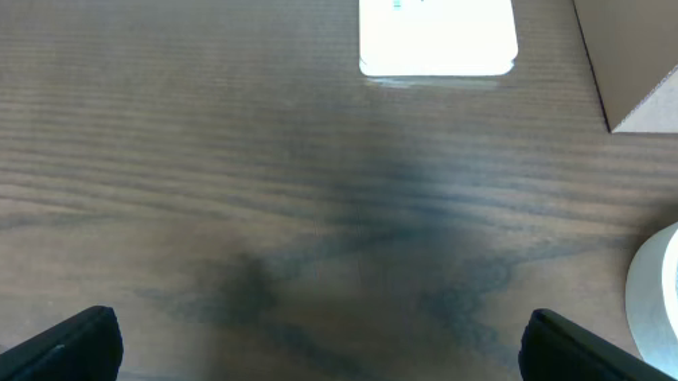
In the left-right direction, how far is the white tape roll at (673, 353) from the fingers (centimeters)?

12.4cm to the right

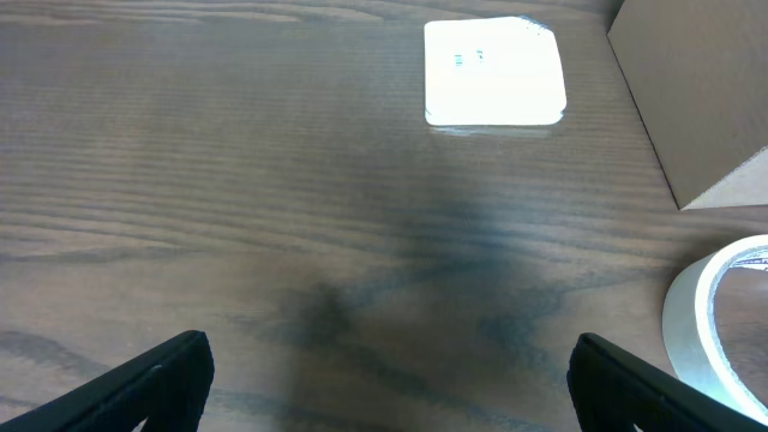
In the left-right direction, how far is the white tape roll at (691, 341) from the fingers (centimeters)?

12.3cm to the right

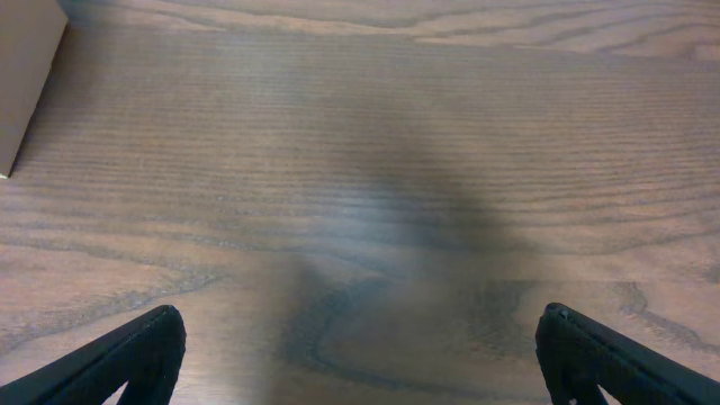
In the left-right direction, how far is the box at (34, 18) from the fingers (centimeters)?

19.7cm to the left

